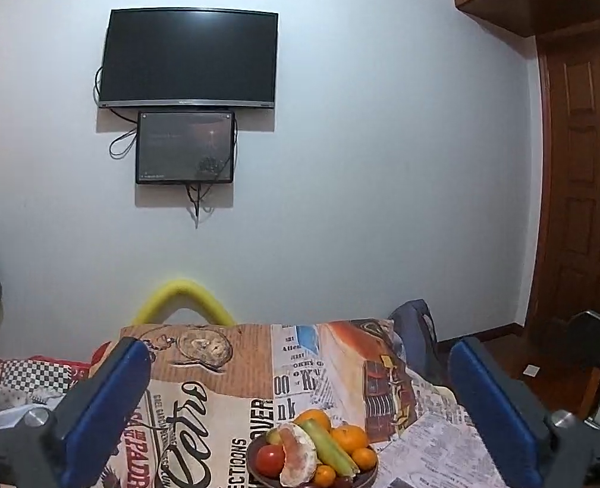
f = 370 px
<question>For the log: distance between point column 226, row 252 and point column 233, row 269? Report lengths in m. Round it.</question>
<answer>0.08 m</answer>
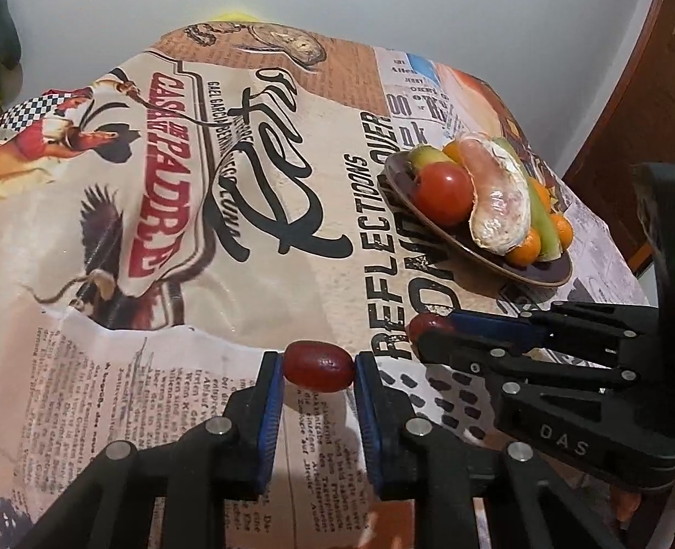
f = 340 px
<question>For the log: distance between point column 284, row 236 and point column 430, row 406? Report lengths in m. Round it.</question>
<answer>0.13 m</answer>
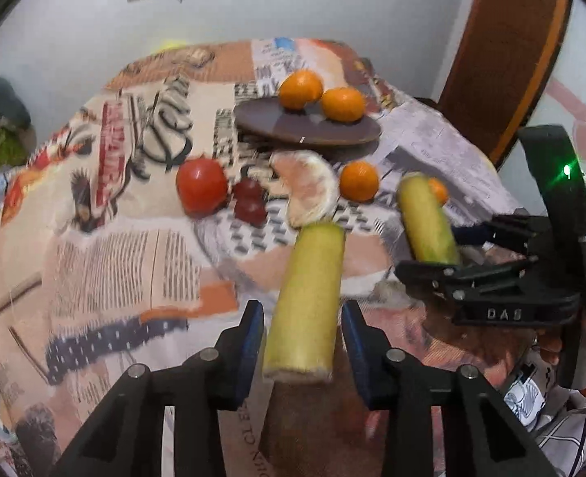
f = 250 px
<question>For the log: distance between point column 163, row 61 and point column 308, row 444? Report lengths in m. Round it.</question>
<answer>0.62 m</answer>
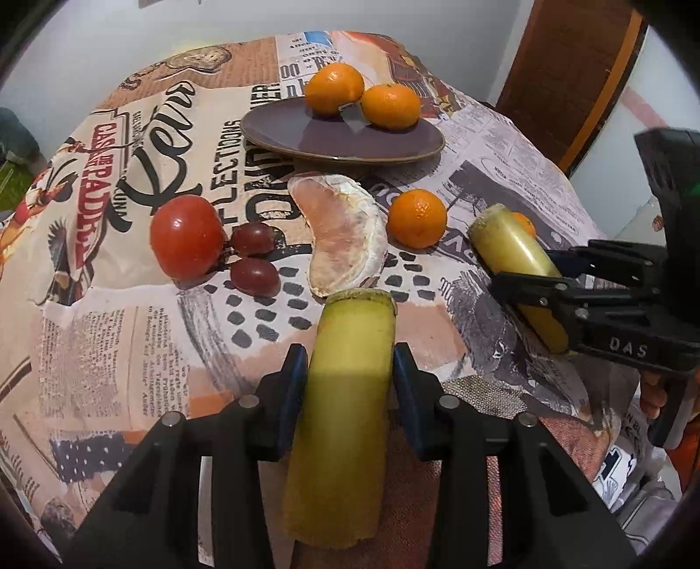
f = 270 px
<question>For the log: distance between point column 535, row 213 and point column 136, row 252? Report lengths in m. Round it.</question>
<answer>0.34 m</answer>
